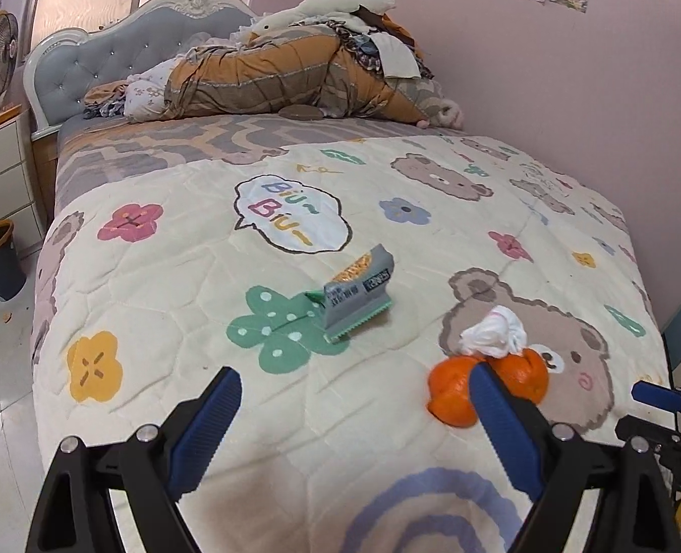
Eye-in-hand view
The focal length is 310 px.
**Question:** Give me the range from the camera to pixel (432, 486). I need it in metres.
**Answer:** 0.149 meters

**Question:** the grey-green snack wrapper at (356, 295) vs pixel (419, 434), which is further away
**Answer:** the grey-green snack wrapper at (356, 295)

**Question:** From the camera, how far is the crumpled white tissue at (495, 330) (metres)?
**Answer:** 0.224 meters

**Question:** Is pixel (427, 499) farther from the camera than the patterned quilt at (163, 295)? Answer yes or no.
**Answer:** no

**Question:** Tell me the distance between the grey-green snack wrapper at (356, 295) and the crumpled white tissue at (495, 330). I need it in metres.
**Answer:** 0.116 meters

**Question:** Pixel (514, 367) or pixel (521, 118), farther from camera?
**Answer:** pixel (521, 118)

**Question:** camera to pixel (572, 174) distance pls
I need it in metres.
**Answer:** 1.195 meters

